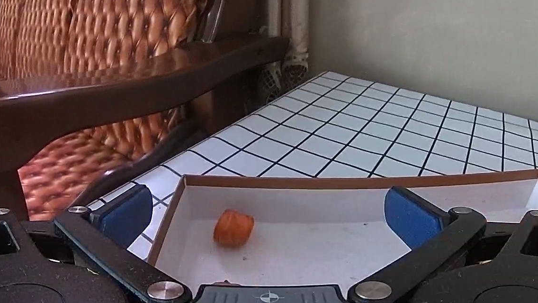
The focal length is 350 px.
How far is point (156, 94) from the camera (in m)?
0.41
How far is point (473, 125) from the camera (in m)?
0.45
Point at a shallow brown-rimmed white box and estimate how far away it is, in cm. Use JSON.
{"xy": [355, 181], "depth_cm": 26.8}
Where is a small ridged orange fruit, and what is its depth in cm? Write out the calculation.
Location: (233, 228)
Endpoints: (215, 224), (250, 236)
Apparent span = √((250 − 215)² + (236 − 224)²) = 37 px
Physical span ≈ 2.8 cm
Depth = focal length × physical span ÷ apparent span = 350 × 2.8 ÷ 37 = 26.5 cm
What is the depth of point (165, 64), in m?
0.47
